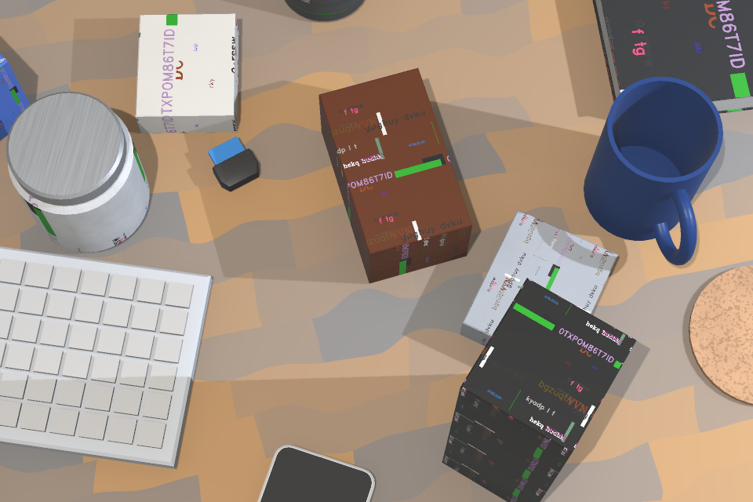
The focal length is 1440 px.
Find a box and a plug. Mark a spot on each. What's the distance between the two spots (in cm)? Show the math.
Box: pixel (532, 394), depth ≈ 74.5 cm
Plug: pixel (234, 165), depth ≈ 99.1 cm
Offset in the image plane ≈ 22.3 cm
Depth offset = 99.1 - 74.5 = 24.6 cm
Straight-line distance = √(offset in the image plane² + depth offset²) = √(22.3² + 24.6²) = 33.2 cm
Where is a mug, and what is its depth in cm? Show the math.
Pixel: (660, 146)
Edges: (595, 151), (703, 178)
Size in pixels = √((703 - 595)² + (178 - 151)²) = 111 px
Actual size ≈ 7.3 cm
Distance = focal length · actual size / size in pixels = 1440 · 7.3 / 111 = 94.7 cm
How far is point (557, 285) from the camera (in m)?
0.946
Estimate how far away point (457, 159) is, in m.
1.006
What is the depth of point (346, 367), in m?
0.956
